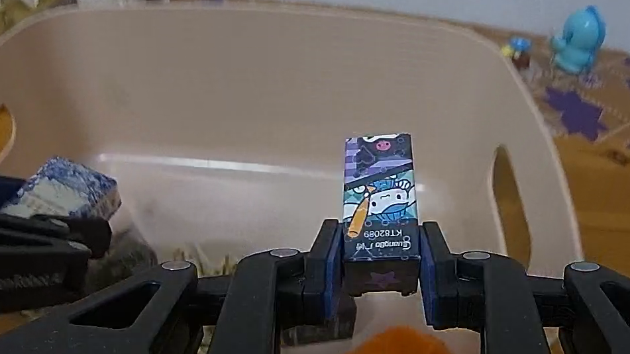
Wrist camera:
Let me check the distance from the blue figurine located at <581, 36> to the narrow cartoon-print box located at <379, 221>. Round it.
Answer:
I'd say 41 cm.
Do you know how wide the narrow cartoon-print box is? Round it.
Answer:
Best guess: 2 cm.
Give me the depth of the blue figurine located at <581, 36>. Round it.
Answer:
About 47 cm.
